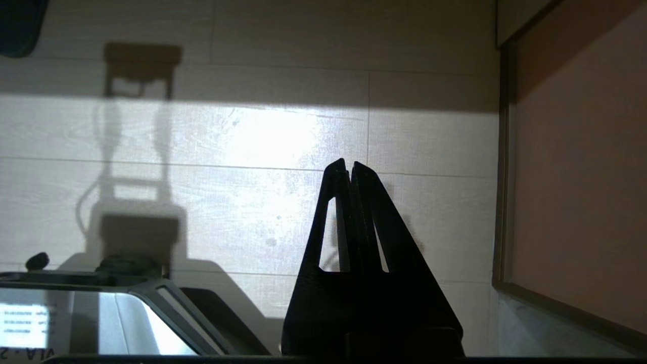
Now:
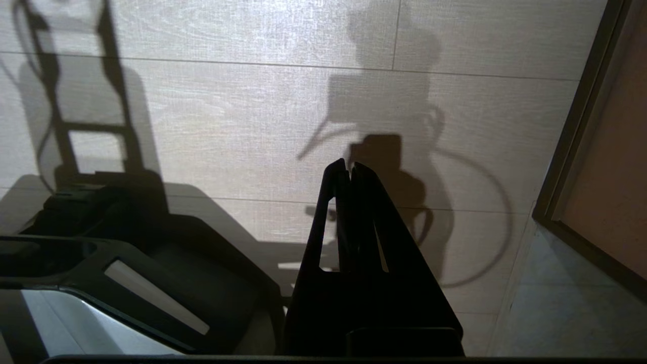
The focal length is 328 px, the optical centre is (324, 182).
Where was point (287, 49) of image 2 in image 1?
[294, 159]
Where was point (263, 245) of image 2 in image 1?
[267, 321]
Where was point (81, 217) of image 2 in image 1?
[128, 272]
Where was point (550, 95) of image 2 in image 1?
[480, 188]
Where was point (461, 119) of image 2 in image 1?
[420, 205]
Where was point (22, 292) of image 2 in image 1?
[100, 294]
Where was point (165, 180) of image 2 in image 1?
[190, 256]
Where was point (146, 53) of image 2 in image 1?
[196, 161]
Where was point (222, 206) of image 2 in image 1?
[234, 280]
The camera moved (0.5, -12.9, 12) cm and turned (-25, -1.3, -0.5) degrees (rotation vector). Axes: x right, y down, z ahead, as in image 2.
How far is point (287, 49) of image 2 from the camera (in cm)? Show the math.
In image 1: (294, 159)
Lens distortion: small
With the camera's turn undone = (294, 159) rotated by (25, 1.3, 0.5) degrees = (299, 0)
Parallax in y = 0 − 49 = -49 px
Pixels from centre = 0 − 182 = -182 px
Depth = (focal length × move down − pixels from centre × move ahead) ÷ parallax = (328 × (-12.9) − (-182) × 12) ÷ (-49) = (-4231.2 − (-2184)) ÷ (-49) = -2047.2 ÷ (-49) = 41.8 cm
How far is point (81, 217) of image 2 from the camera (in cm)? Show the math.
In image 1: (128, 272)
Lens distortion: small
With the camera's turn undone = (128, 272) rotated by (25, 1.3, 0.5) degrees = (142, 124)
Parallax in y = 124 − 217 = -93 px
Pixels from centre = 124 − 182 = -58 px
Depth = (focal length × move down − pixels from centre × move ahead) ÷ parallax = (328 × (-12.9) − (-58) × 12) ÷ (-93) = (-4231.2 − (-696)) ÷ (-93) = -3535.2 ÷ (-93) = 38.0 cm
